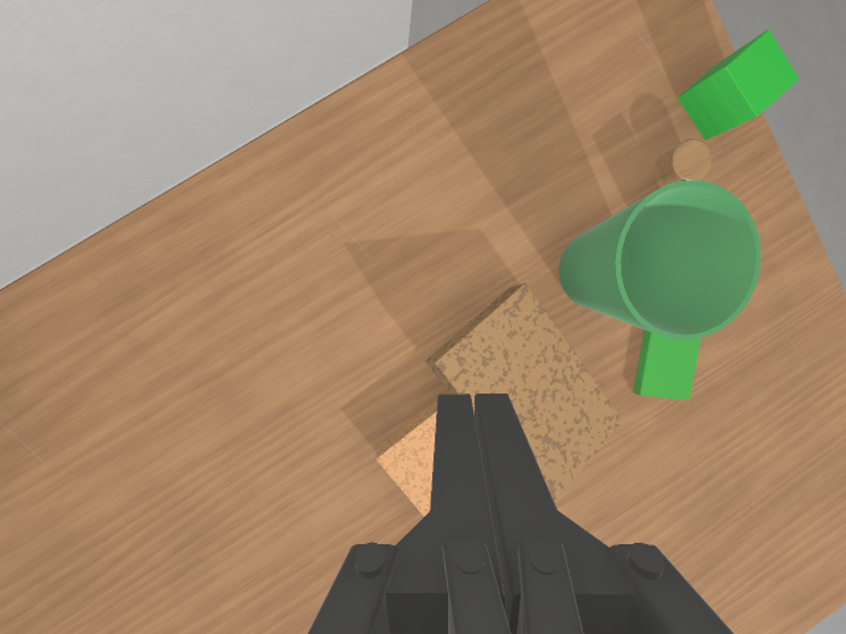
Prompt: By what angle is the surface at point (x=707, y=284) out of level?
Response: 81°

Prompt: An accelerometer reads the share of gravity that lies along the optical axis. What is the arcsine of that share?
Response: 82°

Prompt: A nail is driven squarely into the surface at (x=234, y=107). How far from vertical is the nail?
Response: 90°

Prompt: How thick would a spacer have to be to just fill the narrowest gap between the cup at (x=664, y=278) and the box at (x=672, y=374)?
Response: 2.7 cm

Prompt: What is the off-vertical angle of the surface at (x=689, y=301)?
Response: 9°

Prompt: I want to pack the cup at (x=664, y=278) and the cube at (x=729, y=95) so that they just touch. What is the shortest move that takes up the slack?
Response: 9.7 cm

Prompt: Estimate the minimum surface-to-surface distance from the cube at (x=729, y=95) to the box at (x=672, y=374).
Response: 14.5 cm

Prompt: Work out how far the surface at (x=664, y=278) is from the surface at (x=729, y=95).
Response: 13.3 cm

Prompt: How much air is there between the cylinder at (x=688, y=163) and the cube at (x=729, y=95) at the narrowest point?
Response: 2.0 cm

